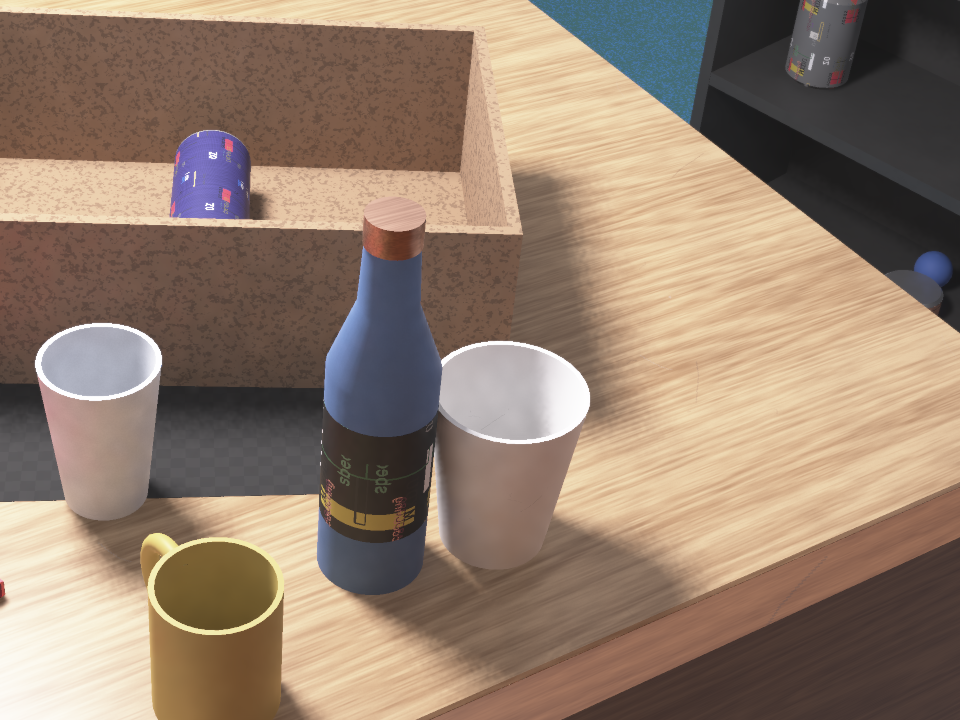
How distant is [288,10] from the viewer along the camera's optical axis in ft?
4.85

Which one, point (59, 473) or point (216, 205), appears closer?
point (59, 473)

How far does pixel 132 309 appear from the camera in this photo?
1037mm

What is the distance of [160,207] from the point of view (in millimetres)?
1223

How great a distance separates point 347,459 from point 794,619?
343mm

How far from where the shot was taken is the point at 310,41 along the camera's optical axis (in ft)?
3.99

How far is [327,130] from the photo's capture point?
49.71 inches

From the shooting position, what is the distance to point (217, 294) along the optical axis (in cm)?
103.6

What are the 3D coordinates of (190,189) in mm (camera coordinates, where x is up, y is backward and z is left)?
(113, -1154, 192)

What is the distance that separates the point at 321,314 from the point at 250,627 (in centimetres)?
28.0

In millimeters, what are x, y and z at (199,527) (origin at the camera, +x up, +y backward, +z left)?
(-95, -982, 159)

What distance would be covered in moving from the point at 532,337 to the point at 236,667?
0.39m

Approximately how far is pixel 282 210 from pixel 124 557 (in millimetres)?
354

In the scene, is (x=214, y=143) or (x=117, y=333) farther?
(x=214, y=143)

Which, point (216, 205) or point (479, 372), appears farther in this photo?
point (216, 205)

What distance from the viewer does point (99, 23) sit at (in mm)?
1194

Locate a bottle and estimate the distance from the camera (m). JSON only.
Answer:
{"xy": [380, 414], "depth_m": 0.873}

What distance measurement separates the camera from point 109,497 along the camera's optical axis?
0.97 meters
